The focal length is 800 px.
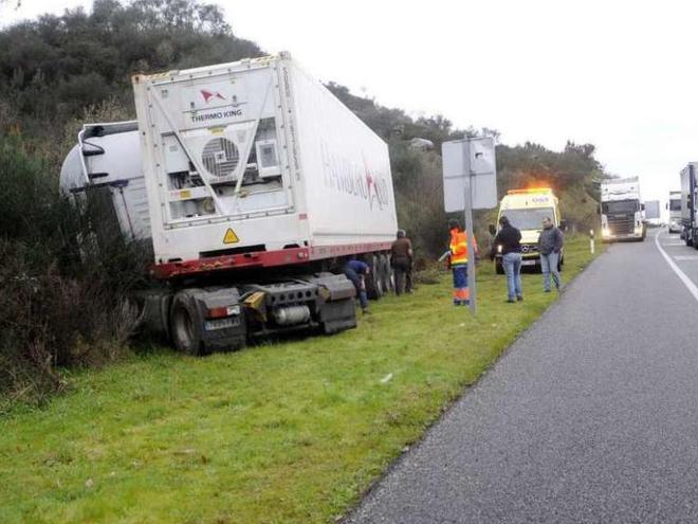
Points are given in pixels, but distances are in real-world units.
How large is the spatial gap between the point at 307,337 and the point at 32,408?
5083 millimetres

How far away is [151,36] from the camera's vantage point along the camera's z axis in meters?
43.8

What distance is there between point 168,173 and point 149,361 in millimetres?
2779

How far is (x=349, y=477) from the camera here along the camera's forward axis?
5.09 m

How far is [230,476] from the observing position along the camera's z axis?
530 centimetres

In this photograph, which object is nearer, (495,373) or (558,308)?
(495,373)

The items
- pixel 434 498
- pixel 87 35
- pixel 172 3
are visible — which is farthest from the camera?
pixel 172 3

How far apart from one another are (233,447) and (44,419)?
7.99 ft

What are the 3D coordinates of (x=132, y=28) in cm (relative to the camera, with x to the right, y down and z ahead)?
(-1216, -1315, 4508)

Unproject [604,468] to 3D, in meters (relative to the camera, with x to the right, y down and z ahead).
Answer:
(1.63, 1.31, 5.05)

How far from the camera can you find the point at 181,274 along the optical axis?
11720 millimetres

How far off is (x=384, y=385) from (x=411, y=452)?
7.08 ft

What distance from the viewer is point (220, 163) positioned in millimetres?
11427

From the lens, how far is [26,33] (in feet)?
146

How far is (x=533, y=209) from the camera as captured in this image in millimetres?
25254

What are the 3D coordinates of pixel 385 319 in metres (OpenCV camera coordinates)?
(0.65, 1.01, 14.14)

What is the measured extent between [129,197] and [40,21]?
39.4 m

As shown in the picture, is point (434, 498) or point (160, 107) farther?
point (160, 107)

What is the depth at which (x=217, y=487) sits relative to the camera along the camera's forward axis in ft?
16.7

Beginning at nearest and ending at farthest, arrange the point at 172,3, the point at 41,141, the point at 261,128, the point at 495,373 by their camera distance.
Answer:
the point at 495,373
the point at 261,128
the point at 41,141
the point at 172,3

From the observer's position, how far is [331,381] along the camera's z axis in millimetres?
8270

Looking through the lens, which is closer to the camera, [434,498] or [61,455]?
[434,498]

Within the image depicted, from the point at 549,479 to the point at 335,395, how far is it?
9.61 ft
